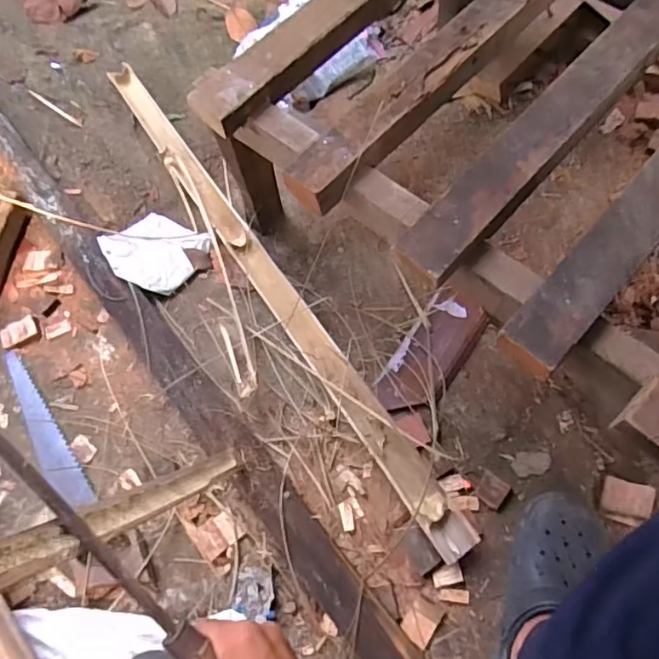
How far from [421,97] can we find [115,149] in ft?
2.162

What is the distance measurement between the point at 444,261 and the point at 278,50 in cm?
35.5

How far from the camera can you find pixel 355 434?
31.30 inches

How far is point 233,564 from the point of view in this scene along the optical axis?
29.88 inches

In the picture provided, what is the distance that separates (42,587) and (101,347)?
0.349 metres

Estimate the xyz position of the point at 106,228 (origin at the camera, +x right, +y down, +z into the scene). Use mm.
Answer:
(-385, -175, 992)

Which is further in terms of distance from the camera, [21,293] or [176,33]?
[176,33]

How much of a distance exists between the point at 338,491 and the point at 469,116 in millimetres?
687

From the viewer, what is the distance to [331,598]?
700 mm

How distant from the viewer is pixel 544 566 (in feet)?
2.200

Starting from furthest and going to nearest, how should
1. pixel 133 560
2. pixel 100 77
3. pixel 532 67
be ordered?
1. pixel 100 77
2. pixel 532 67
3. pixel 133 560

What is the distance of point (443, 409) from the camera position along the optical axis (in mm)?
809

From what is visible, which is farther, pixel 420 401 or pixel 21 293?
pixel 21 293

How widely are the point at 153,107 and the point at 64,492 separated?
70.3 cm

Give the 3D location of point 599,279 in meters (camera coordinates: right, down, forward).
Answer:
(0.251, -0.046, 0.527)

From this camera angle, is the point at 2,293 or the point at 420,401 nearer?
the point at 420,401

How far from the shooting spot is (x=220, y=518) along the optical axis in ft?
2.575

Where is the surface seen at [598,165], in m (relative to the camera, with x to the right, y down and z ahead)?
(0.449, -0.274, 0.948)

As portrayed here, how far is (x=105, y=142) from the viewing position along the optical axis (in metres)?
1.077

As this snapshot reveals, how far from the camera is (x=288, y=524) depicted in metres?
0.734

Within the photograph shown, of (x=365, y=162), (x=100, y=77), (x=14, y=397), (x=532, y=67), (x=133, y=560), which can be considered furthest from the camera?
(x=100, y=77)

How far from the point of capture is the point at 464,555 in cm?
72.2

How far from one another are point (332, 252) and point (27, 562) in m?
0.684
